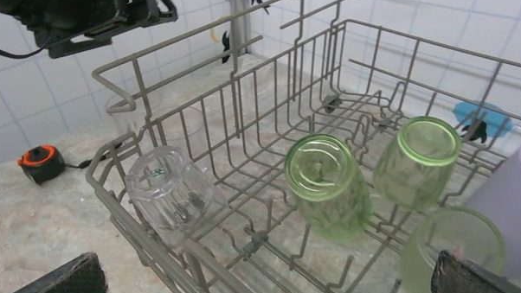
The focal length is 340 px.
Operator: Do we move right or left to line up with the lilac tumbler?
Robot: Right
Operator: How much lateral travel brings the tool tip in line with the dish rack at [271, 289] (mm)?
Robot: Right 7 mm
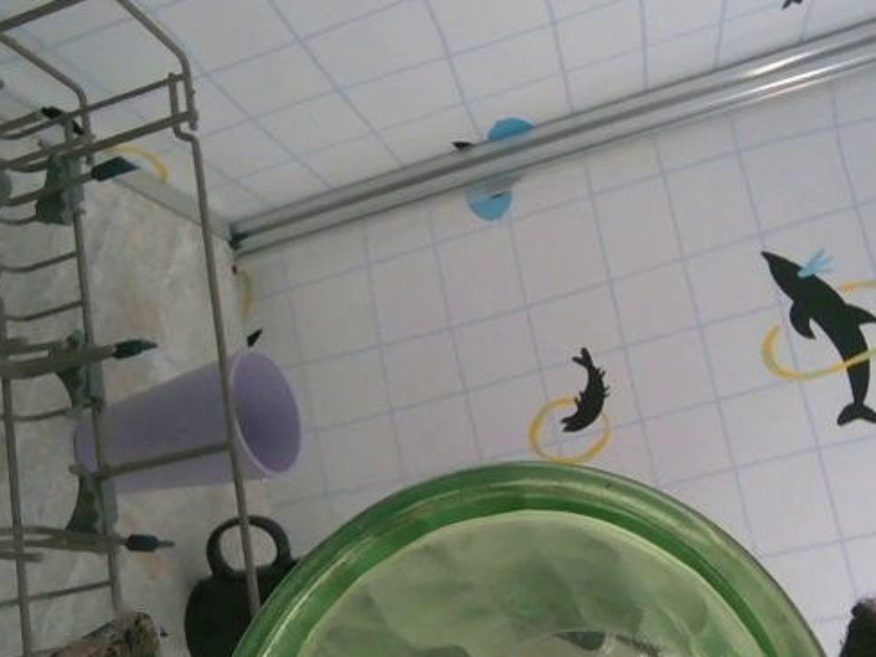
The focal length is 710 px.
Operator: Do we move right or left to line up with the dish rack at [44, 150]?
Robot: Left
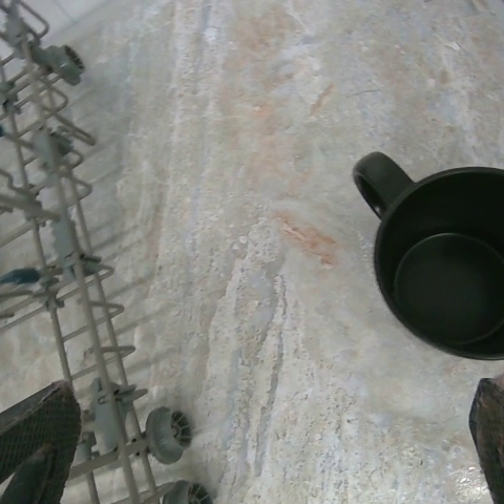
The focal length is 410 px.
Operator: Do we move right or left to line up with the black mug?
Robot: Right
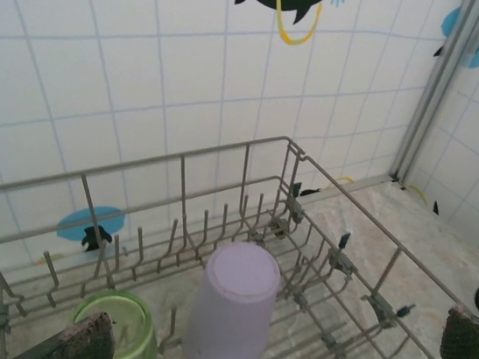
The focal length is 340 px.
Operator: Do we move right or left to line up with the smooth lilac cup?
Robot: Left
